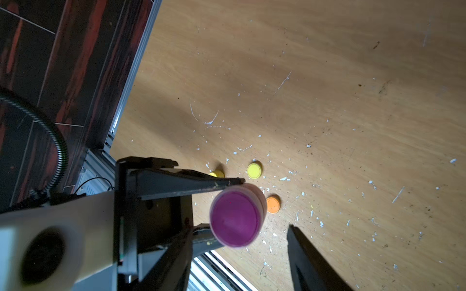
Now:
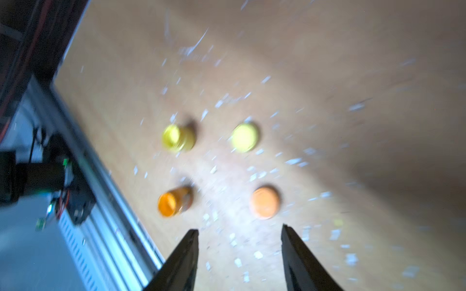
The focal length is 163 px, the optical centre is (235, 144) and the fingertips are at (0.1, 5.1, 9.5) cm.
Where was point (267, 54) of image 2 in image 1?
[257, 121]
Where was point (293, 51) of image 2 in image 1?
[272, 119]
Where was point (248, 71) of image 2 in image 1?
[249, 132]
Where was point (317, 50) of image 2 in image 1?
[284, 117]
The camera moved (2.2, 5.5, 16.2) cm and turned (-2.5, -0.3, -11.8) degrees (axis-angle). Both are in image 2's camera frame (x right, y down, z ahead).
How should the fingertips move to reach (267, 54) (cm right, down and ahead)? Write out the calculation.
Same point in image 1: (257, 121)
Lens distortion: small
With the camera's turn undone = (257, 121) rotated by (2.5, 0.3, 11.8) degrees = (263, 119)
Parallax in y = 119 - 54 = 65 px
Pixels from centre = 119 - 144 = -25 px
Depth = (focal length * move down - pixels from centre * move ahead) / parallax = (163 * 5.5 - (-25) * 16.2) / 65 = (896.5 - (-405)) / 65 = 1301.5 / 65 = 20.0 cm
Right of the camera ≈ 3.9 cm
Down from the camera ≈ -10.3 cm
Offset = (right, down, depth) - fingertips = (3.9, -10.3, 20.0) - (0.1, 5.1, 9.5) = (3.8, -15.4, 10.5) cm
Would closing now pinch that exact spot? no
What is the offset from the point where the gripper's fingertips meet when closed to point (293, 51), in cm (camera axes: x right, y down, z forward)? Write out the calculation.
Same point in image 1: (272, 119)
Lens distortion: small
With the camera's turn undone = (272, 119) rotated by (2.5, 0.3, 11.8) degrees = (278, 120)
Parallax in y = 120 - 51 = 69 px
Pixels from centre = 120 - 144 = -24 px
Depth = (focal length * move down - pixels from centre * move ahead) / parallax = (163 * 5.5 - (-24) * 16.2) / 69 = (896.5 - (-388.8)) / 69 = 1285.3 / 69 = 18.6 cm
Right of the camera ≈ 6.6 cm
Down from the camera ≈ -9.8 cm
Offset = (right, down, depth) - fingertips = (6.6, -9.8, 18.6) - (0.1, 5.1, 9.5) = (6.5, -14.9, 9.1) cm
Would closing now pinch that exact spot? no
